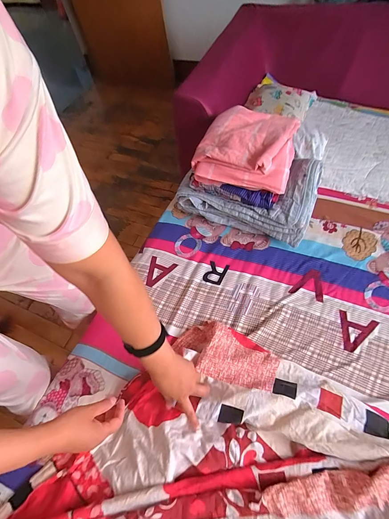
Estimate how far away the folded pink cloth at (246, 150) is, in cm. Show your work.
Opposite edges: (197, 145), (291, 166)
True span ≈ 30.0 cm
Span in the image = √((291 - 197)² + (166 - 145)²) = 96 px
Focal length ≈ 260 px
Depth = focal length × true span / span in the image = 260 × 30.0 / 96 = 81.2 cm
